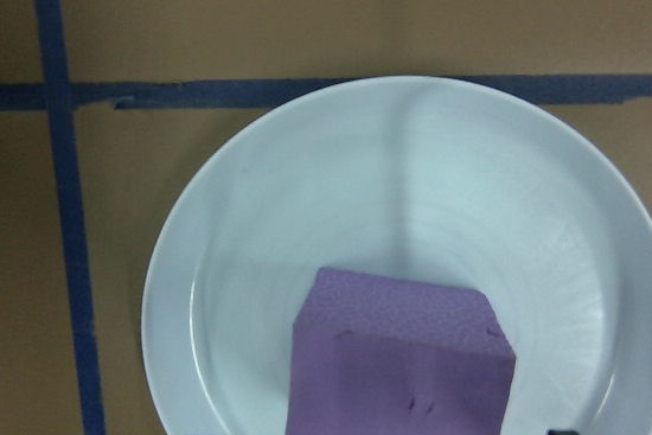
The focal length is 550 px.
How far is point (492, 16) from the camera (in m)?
0.192
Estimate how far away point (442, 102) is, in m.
0.187
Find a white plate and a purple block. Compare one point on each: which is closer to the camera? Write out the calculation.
White plate: at (308, 199), depth ~ 20.5 cm
Purple block: at (397, 414), depth ~ 15.4 cm
Comparison: 15.4 < 20.5
Answer: purple block
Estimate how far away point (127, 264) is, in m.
0.222
